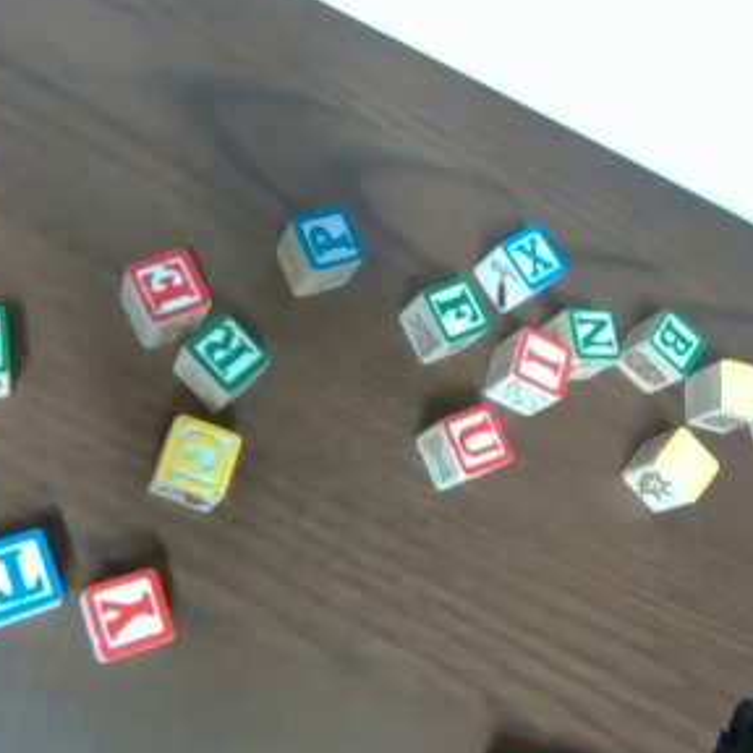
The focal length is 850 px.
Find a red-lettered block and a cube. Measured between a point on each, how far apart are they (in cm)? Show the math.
Red-lettered block: pixel (126, 607), depth ≈ 33.5 cm
Cube: pixel (202, 445), depth ≈ 36.2 cm
Difference across the image ≈ 6.9 cm
Depth difference = 36.2 − 33.5 = 2.7 cm
Distance = √(difference across the image² + depth difference²) = √(6.9² + 2.7²) = 7.4 cm
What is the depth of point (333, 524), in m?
0.402
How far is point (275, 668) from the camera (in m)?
0.377
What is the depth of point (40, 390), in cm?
37.7
